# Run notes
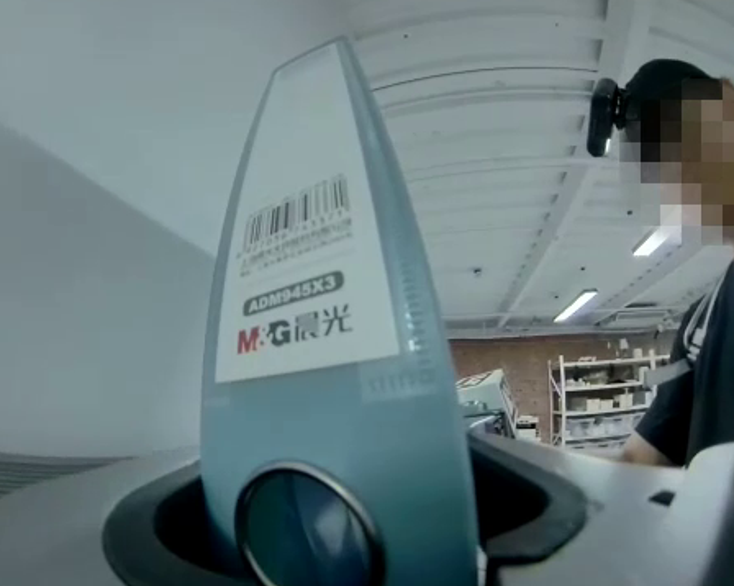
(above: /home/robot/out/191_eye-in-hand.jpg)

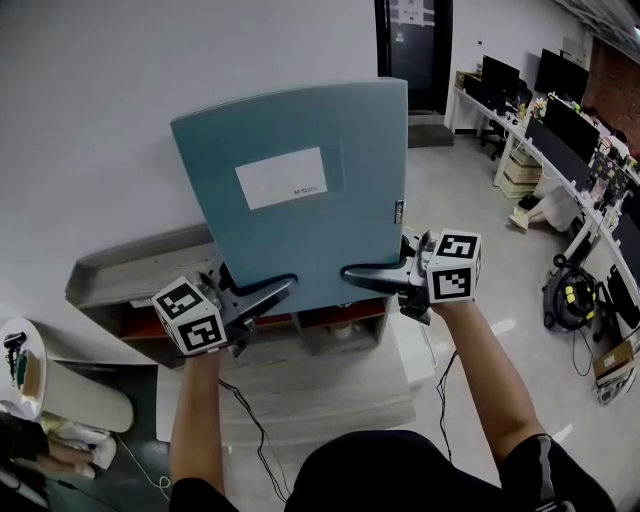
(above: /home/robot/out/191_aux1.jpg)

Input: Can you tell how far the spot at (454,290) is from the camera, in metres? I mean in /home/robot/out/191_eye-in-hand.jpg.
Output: roughly 3.5 m
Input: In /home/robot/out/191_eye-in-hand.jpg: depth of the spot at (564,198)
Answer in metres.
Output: roughly 1.6 m
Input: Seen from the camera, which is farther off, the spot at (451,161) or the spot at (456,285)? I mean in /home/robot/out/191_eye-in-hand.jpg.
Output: the spot at (456,285)
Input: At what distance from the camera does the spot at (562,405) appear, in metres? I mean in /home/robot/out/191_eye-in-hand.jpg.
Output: roughly 3.6 m
